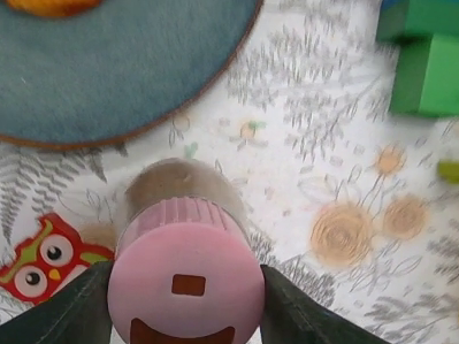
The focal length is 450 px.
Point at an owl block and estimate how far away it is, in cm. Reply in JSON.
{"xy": [53, 258], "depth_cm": 24.9}
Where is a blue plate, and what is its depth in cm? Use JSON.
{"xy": [86, 79], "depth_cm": 23.8}
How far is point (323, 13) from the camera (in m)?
0.256
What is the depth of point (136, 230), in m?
0.132
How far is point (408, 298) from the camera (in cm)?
29.2
